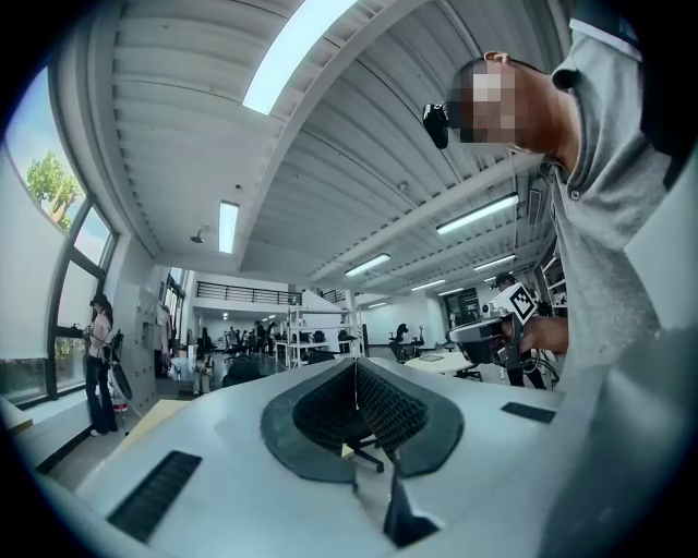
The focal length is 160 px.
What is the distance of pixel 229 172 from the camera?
134.2 cm

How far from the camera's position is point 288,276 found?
419.3 cm

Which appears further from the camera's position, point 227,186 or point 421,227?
point 421,227

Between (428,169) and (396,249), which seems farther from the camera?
(396,249)

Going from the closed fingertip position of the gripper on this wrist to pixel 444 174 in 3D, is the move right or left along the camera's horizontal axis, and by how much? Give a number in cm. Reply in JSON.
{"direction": "right", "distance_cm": 113.4}

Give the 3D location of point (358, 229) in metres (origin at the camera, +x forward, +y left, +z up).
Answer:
(2.716, -0.115, 0.820)

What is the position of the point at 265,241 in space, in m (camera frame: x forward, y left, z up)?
(2.730, 1.544, 0.655)

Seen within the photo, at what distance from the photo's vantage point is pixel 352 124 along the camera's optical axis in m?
1.13

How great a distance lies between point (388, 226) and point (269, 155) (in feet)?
6.50

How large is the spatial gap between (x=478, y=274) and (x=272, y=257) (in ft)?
18.69

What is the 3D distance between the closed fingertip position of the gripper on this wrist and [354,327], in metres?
4.57

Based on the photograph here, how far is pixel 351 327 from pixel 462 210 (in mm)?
3770

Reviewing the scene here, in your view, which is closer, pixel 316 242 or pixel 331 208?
pixel 331 208

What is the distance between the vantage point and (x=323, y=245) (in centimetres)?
312.0

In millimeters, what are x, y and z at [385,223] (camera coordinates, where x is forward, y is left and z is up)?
(2608, -561, 888)

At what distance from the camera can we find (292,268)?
3.99m

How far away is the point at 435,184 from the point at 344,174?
1187 millimetres

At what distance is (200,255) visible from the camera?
9.093ft

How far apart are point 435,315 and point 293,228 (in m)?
4.55

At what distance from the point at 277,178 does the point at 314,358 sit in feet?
6.80

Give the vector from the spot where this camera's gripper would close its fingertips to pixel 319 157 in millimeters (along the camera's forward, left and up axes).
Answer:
(1314, 334, 1265)

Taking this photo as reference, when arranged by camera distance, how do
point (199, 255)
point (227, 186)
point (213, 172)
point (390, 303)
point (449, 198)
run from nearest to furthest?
1. point (213, 172)
2. point (227, 186)
3. point (449, 198)
4. point (199, 255)
5. point (390, 303)

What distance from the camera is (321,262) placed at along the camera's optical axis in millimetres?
3809

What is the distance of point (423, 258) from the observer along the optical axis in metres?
4.07

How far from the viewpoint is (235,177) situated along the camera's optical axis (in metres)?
1.41

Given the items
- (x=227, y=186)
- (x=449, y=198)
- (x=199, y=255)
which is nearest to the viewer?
(x=227, y=186)

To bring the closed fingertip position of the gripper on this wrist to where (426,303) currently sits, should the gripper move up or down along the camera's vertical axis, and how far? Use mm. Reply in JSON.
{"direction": "down", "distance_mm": 706}
